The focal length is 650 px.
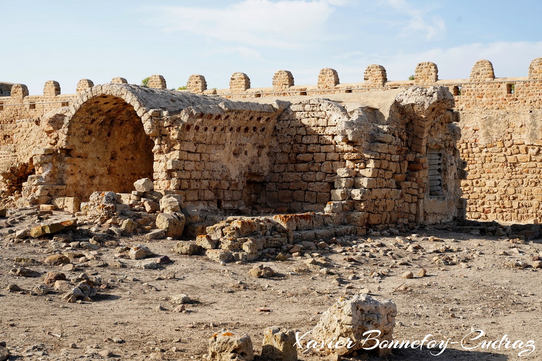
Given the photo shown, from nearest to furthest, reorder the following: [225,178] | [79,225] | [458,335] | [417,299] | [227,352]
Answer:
[227,352] < [458,335] < [417,299] < [79,225] < [225,178]

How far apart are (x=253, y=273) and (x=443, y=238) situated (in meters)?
4.80

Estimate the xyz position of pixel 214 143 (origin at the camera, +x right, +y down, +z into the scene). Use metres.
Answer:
(-1.02, -0.66, 11.59)

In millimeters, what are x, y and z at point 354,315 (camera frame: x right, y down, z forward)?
(670, 1081, 5168)

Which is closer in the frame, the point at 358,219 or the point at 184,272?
the point at 184,272

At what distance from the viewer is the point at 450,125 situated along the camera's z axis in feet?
46.5

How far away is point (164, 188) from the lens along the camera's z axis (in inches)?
428

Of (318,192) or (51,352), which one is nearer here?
(51,352)

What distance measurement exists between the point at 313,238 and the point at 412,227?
3167mm

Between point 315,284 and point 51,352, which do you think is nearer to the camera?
point 51,352

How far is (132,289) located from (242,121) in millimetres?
5399

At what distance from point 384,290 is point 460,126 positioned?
39.5 feet

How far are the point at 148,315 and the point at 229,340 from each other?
1678mm

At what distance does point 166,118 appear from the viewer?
10.9 meters

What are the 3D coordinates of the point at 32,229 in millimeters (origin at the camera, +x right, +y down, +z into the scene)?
(-3464, 718, 9383)

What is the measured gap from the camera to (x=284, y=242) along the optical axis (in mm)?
9820

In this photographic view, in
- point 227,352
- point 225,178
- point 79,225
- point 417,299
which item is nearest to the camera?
point 227,352

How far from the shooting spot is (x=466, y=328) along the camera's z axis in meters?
6.13

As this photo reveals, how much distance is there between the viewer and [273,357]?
498cm

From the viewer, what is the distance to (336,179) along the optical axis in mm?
11734

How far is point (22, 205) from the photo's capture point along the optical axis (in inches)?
495

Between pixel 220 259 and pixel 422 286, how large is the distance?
8.79 ft

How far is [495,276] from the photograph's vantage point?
874cm
